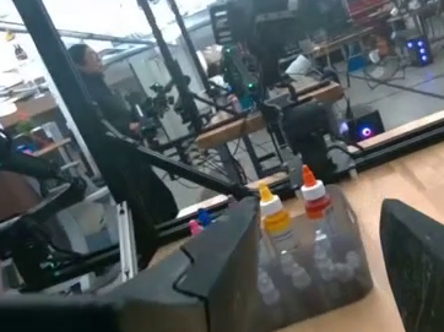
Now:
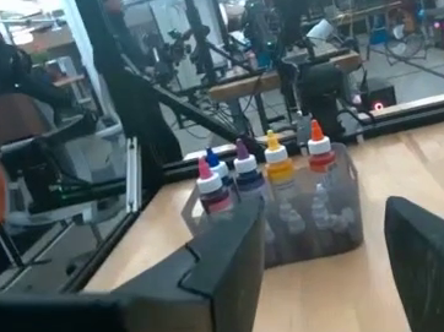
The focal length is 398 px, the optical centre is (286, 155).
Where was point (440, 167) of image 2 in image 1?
[439, 193]
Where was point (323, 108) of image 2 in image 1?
[311, 147]
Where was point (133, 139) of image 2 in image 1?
[122, 203]
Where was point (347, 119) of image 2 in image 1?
[337, 154]
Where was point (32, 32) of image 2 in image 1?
[15, 102]
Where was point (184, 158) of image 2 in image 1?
[177, 215]
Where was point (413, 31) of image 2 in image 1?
[388, 53]
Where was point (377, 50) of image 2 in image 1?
[356, 76]
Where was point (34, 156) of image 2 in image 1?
[22, 235]
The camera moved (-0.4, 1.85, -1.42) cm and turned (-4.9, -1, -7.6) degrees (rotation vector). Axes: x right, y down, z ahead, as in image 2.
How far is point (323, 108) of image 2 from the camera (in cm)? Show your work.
Same point in image 1: (311, 147)
Lens distortion: small
Without the rotation = (311, 147) rotated by (4.9, 1, 7.6) degrees = (321, 117)
Disparity in y = 117 - 108 = 9 px, too small to triangulate
Depth ≈ 74.8 cm
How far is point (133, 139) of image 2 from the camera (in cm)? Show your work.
Same point in image 1: (122, 203)
Lens distortion: small
Without the rotation = (122, 203) rotated by (4.9, 1, 7.6) degrees = (128, 147)
Disparity in y = 147 - 139 = 8 px, too small to triangulate
Depth ≈ 77.8 cm
